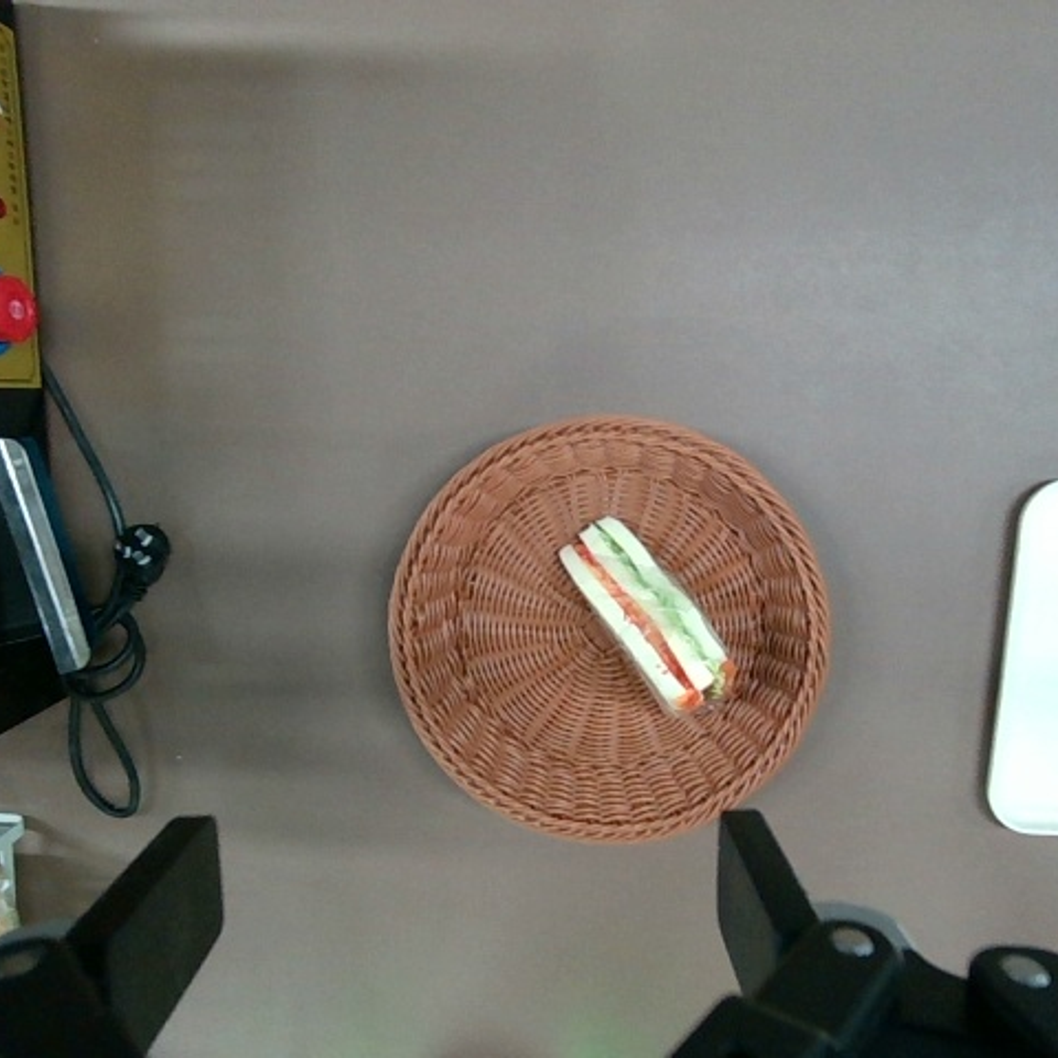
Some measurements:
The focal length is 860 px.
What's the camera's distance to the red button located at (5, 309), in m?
Depth: 0.551 metres.

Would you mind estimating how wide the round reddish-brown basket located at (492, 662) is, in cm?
That'd be about 29.2 centimetres.

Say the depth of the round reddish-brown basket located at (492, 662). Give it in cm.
The camera is 62.0 centimetres from the round reddish-brown basket located at (492, 662).

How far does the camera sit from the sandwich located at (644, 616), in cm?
Looks like 52.8 centimetres.

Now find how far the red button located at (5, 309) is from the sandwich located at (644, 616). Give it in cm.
~45.7 centimetres

